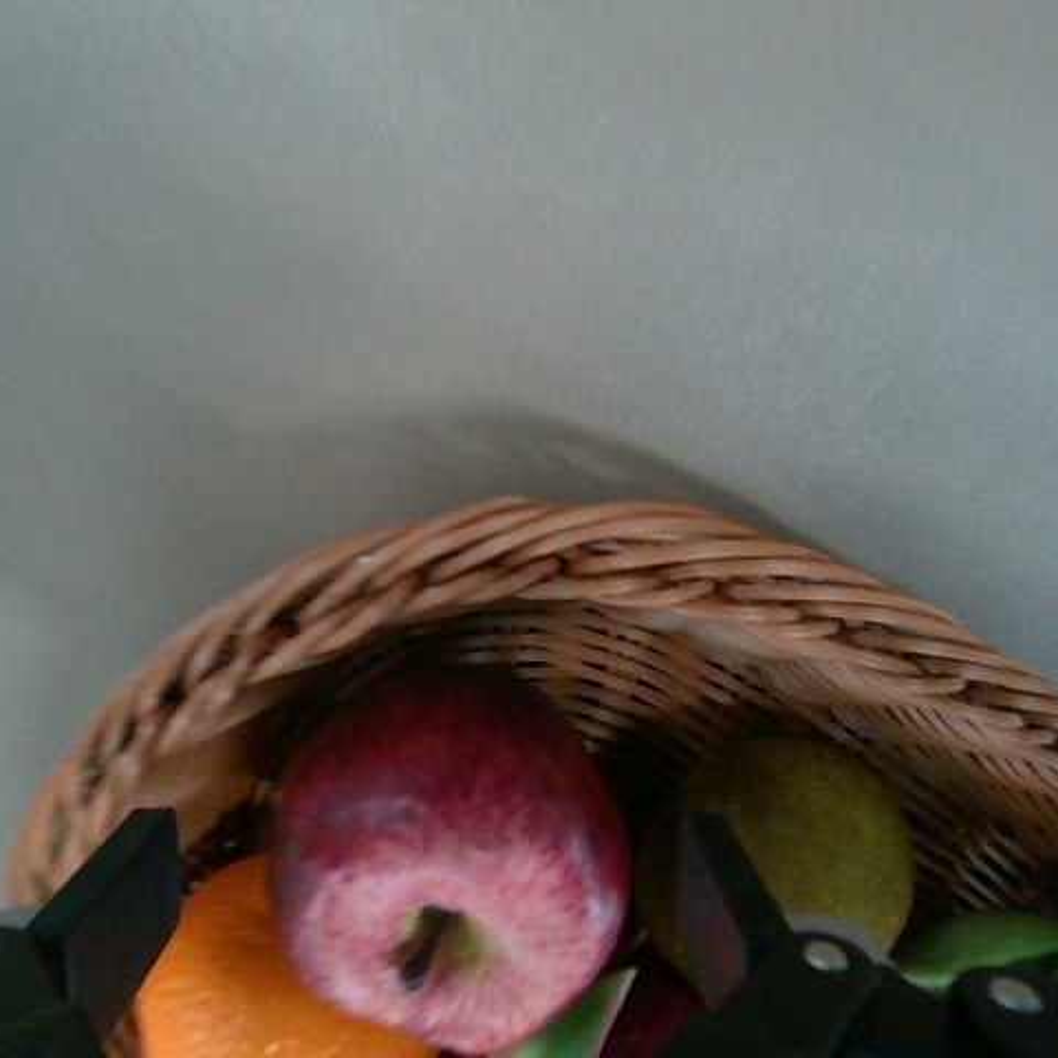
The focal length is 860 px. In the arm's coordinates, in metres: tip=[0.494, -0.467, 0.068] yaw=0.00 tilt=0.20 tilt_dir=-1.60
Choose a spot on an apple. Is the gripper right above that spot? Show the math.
Apple: pixel (455, 865)
Spot straight below the gripper: (429, 861)
Gap right in the image ~ 0.005 m
Gap up in the image ~ 0.008 m
Image right, in the arm's axes = (cos(yaw), sin(yaw)) = (cos(0.00), sin(0.00)) = (1.000, 0.000)
Image up, in the arm's axes = (-sin(yaw), cos(yaw)) = (0.000, 1.000)
Move = gap right * image right + gap up * image up = 0.005 * (1.000, 0.000) + 0.008 * (0.000, 1.000) = (0.005, 0.008) m
Goal = tip + move = (0.494, -0.467) + (0.005, 0.008) = (0.499, -0.459) m
Length of the move = sqrt(0.005**2 + 0.008**2) = 0.009 m
Lined up (within 0.02 m)? 0.009 < 0.02, so yes
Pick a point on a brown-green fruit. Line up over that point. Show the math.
Brown-green fruit: pixel (821, 825)
Spot straight below the gripper: (429, 861)
Gap right in the image ~ 0.087 m
Gap up in the image ~ -0.014 m, after correcting for the viewing angle (in raw pixels, the point is above the landing spot)
Image right, in the arm's axes = (cos(yaw), sin(yaw)) = (cos(0.00), sin(0.00)) = (1.000, 0.000)
Image up, in the arm's axes = (-sin(yaw), cos(yaw)) = (0.000, 1.000)
Move = gap right * image right + gap up * image up = 0.087 * (1.000, 0.000) + (-0.014) * (0.000, 1.000) = (0.087, -0.014) m
Goal = tip + move = (0.494, -0.467) + (0.087, -0.014) = (0.581, -0.481) m
Length of the move = sqrt(0.087**2 + (-0.014)**2) = 0.088 m
Lined up to begin with (within 0.02 m)? 0.088 >= 0.02, so no
